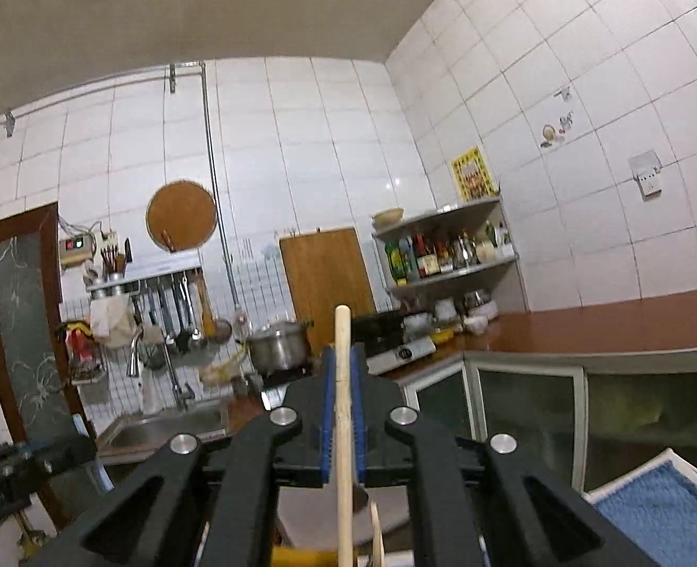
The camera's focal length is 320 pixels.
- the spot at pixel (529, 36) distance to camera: 1.05 metres.
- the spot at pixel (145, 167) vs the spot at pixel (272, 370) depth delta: 0.20 metres.
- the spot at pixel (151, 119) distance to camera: 1.40 metres.
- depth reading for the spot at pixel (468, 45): 1.39 metres.
